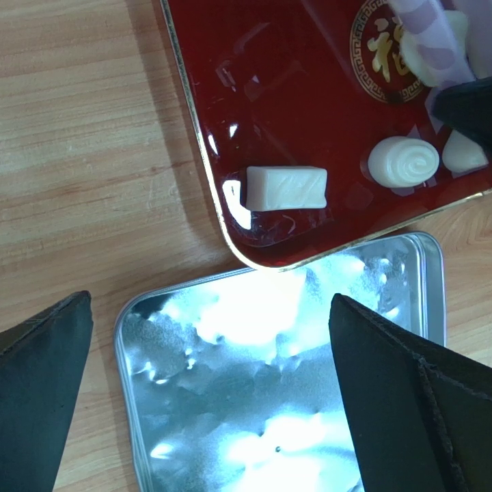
Q: From the tips of the fingers, how far forward along the approach axis is the red tray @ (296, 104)?
A: 10.9 centimeters
Q: Give me the fingertip distance to the metal tin @ (238, 417).
A: 11.1 centimeters
Q: What's the lateral misalignment of the red tray relative to the jaws?
A: right: 4.0 centimeters
